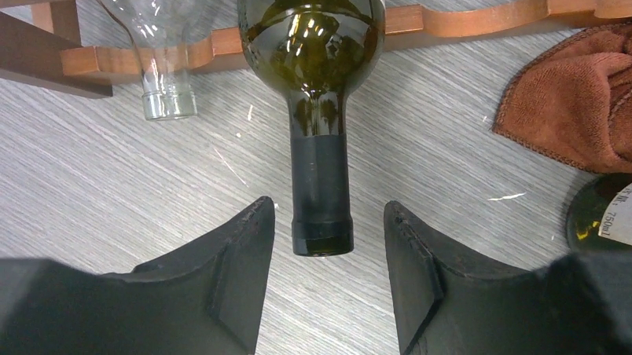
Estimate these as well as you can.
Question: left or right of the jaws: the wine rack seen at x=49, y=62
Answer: Left.

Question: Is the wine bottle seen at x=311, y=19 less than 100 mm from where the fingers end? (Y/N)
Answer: Y.

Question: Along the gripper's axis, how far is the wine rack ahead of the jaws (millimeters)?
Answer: Approx. 86 mm.

